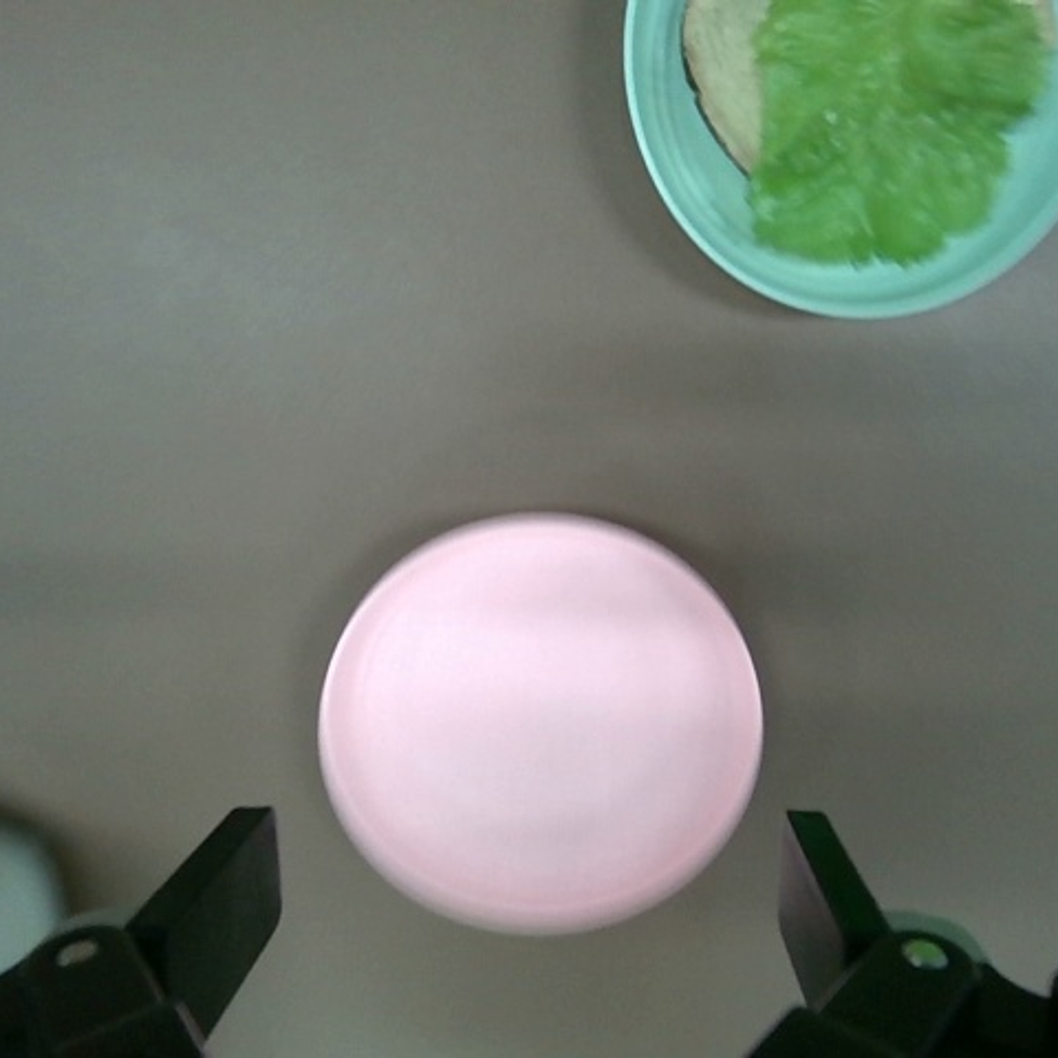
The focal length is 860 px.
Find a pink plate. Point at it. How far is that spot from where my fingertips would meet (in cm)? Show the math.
Where the fingertips would meet: pixel (528, 862), depth ≈ 16.4 cm
Pink plate: pixel (543, 704), depth ≈ 40.5 cm
Ahead = object depth - fingertip depth = 40.5 - 16.4 = 24.1 cm
Right of the fingertips ≈ -0.8 cm
Down from the fingertips ≈ 1.6 cm
Straight-line distance = sqrt(ahead^2 + right^2 + down^2) = sqrt(24.1^2 + (-0.8)^2 + 1.6^2) = 24.2 cm
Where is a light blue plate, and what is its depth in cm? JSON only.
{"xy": [1056, 144], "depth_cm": 35.2}
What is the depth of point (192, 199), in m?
0.346
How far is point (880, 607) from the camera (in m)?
0.412
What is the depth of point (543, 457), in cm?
38.3
